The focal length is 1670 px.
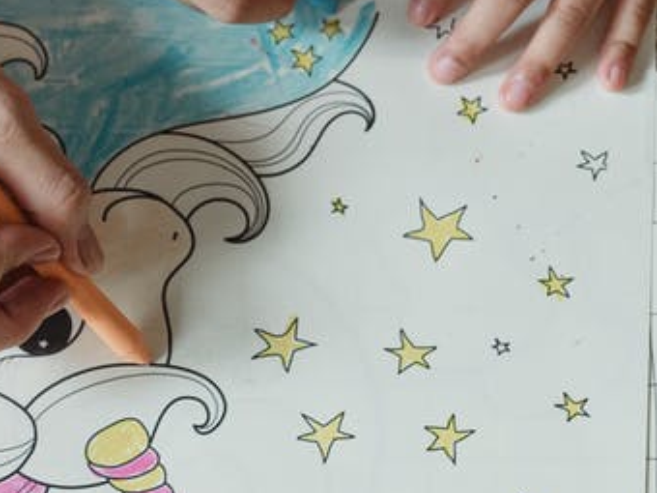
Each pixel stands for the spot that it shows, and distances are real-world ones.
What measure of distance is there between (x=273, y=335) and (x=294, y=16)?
0.13 m

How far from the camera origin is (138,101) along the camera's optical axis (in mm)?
651

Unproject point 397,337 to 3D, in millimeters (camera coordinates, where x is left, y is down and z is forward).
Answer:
(-25, 34, 635)

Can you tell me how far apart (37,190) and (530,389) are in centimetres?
20

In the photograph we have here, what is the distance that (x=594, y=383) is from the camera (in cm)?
64

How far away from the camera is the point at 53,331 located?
622mm

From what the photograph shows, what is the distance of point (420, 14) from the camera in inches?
26.5

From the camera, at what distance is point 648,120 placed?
682 millimetres

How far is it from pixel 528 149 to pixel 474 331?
0.26 ft

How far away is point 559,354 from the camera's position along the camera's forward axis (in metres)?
0.65

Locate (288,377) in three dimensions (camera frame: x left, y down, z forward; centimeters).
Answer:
(2, 5, 62)

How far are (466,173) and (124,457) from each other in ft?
0.57

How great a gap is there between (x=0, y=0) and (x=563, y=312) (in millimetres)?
249

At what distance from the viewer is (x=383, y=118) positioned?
0.66 meters

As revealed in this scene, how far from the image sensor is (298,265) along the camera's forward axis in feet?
2.09

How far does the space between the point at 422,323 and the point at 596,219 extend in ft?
0.27

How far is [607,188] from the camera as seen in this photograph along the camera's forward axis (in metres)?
0.67

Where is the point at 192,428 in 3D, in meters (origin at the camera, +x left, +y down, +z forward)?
(0.05, 0.07, 0.61)
